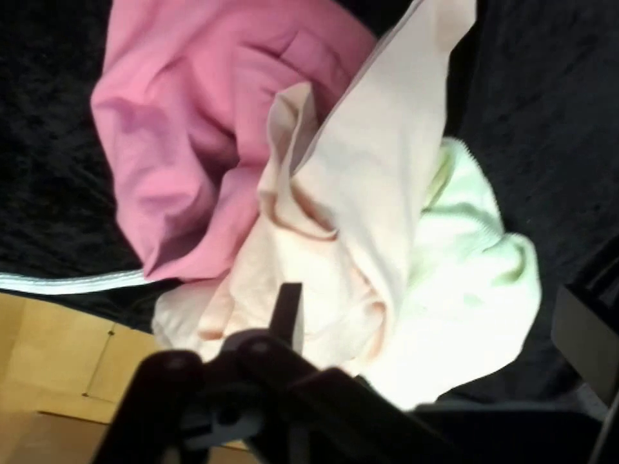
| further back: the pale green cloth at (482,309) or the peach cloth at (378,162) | pale green cloth |
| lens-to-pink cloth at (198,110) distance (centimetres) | 30.7 |
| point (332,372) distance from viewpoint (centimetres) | 9.7 |
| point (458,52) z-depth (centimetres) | 30.9 |
